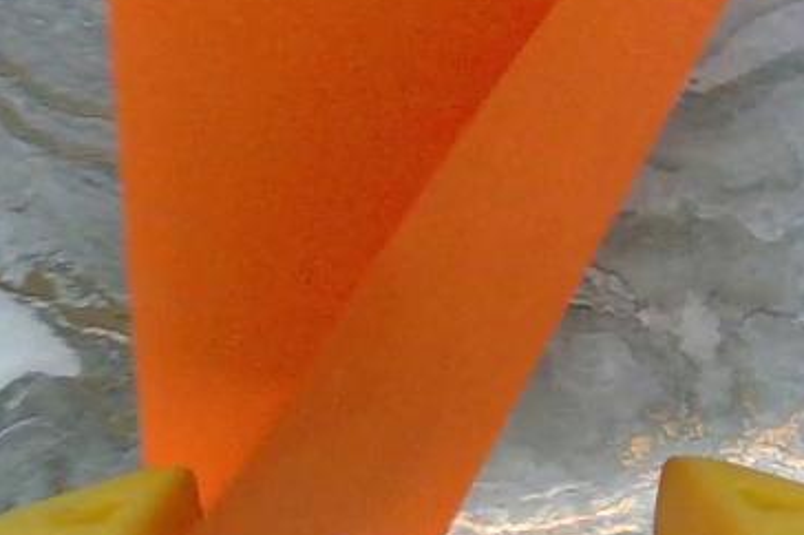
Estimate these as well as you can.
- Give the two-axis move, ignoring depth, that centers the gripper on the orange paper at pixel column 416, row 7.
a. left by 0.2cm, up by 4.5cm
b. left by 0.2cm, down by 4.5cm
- a
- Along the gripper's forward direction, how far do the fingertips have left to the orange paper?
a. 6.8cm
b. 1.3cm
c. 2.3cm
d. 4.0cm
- d
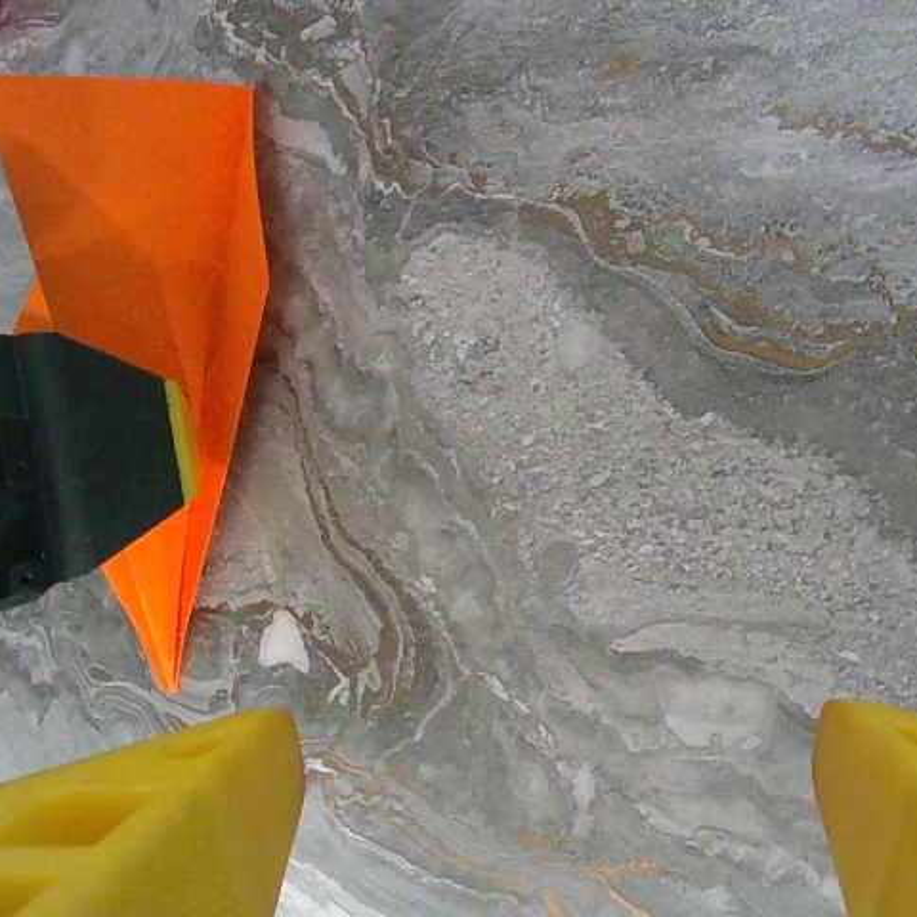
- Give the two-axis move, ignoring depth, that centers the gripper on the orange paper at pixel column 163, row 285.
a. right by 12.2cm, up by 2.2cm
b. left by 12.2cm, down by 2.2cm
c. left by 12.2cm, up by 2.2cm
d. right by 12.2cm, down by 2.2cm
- c
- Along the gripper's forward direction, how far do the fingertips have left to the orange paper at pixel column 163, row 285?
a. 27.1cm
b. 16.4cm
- b
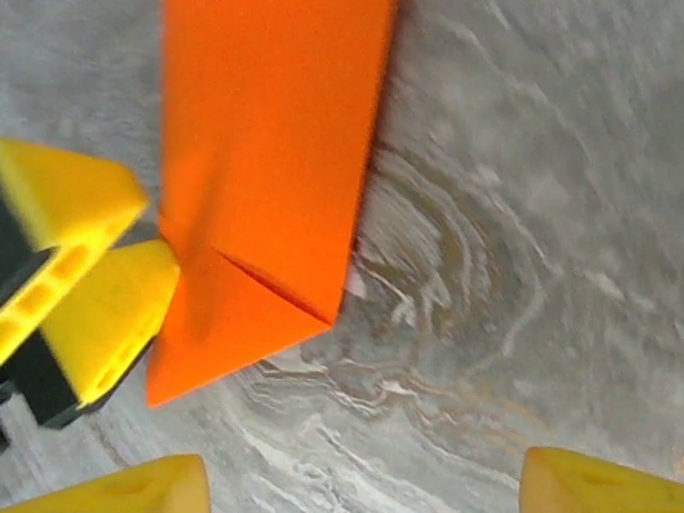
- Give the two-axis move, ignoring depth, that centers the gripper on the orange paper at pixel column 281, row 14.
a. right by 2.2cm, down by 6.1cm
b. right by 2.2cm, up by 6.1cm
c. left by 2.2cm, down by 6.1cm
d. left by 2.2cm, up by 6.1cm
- d
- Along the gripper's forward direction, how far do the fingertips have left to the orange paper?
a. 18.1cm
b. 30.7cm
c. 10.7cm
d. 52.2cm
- c
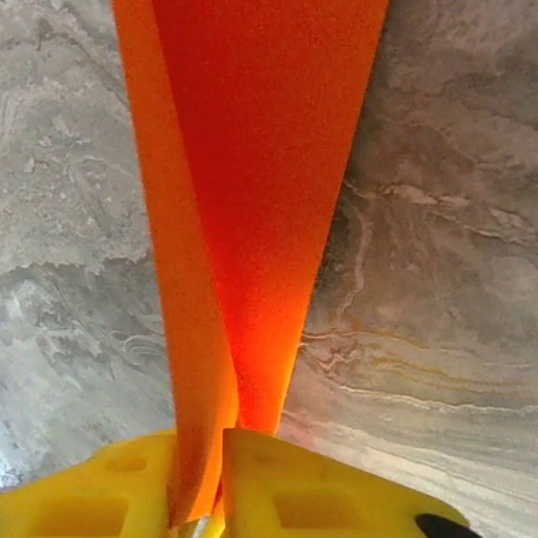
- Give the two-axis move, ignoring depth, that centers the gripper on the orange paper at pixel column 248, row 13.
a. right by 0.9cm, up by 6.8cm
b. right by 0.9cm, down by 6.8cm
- a
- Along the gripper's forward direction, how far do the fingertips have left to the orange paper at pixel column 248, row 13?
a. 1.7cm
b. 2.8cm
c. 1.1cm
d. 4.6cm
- d
